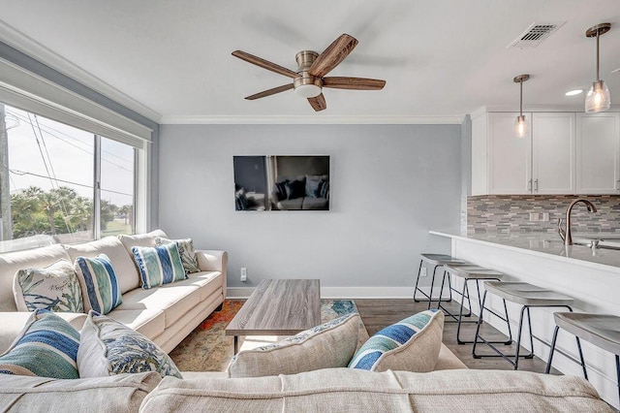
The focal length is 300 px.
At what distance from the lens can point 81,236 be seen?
2.85m

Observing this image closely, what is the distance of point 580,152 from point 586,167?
178 millimetres

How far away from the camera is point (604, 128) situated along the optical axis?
3.39 meters

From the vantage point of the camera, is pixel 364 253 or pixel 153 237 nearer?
pixel 153 237

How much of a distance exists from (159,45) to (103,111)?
1.23 m

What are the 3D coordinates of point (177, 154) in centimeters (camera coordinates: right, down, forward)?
(-172, -68, 385)

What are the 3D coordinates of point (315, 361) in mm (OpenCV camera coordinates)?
(14, 405, 773)

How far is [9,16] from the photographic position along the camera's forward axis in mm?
1844

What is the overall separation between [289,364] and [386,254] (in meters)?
3.26

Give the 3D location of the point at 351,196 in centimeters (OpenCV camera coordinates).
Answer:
(53, -13, 382)

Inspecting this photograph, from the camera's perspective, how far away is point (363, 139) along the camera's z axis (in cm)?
382

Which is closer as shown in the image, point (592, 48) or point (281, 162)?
point (592, 48)

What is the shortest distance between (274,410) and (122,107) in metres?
3.71

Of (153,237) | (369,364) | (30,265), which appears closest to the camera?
(369,364)

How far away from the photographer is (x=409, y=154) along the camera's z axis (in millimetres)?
3828

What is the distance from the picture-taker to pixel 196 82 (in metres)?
2.78

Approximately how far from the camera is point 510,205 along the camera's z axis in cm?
369

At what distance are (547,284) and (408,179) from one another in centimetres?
189

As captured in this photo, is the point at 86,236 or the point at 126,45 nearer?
the point at 126,45

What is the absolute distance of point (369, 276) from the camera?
3814mm

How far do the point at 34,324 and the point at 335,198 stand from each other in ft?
10.5

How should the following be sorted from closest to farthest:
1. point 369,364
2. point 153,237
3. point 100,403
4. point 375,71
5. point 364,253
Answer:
point 100,403
point 369,364
point 375,71
point 153,237
point 364,253

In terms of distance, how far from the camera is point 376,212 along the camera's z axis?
382cm
